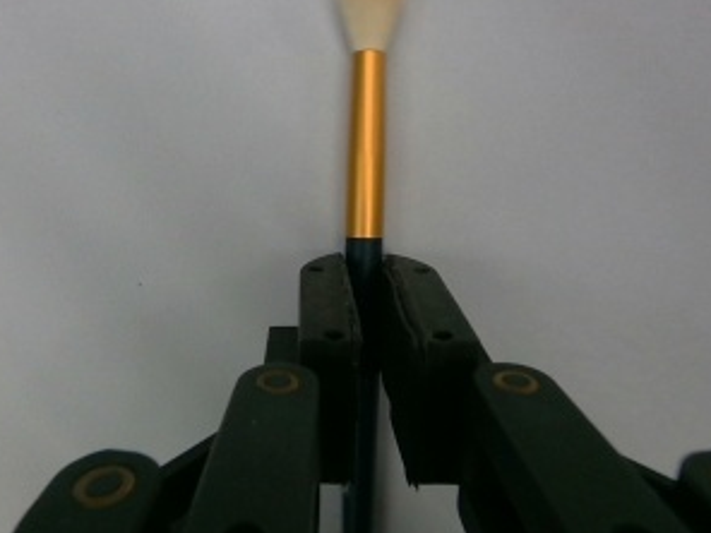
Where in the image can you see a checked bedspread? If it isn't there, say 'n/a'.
n/a
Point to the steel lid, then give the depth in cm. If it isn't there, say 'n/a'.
n/a
